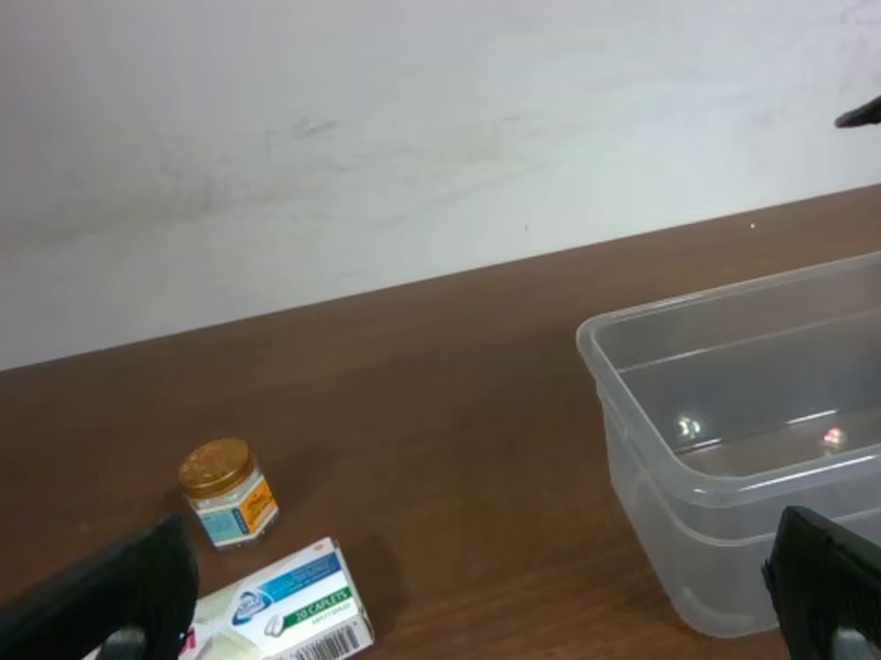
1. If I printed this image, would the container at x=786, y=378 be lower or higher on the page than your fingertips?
Higher.
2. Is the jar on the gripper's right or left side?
left
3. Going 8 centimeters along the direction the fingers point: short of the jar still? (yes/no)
Yes.
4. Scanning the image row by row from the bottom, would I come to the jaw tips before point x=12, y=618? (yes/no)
No.
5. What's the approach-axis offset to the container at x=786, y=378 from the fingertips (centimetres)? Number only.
22.1
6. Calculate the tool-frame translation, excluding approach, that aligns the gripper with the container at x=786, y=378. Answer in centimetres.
right 16.9, down 10.0
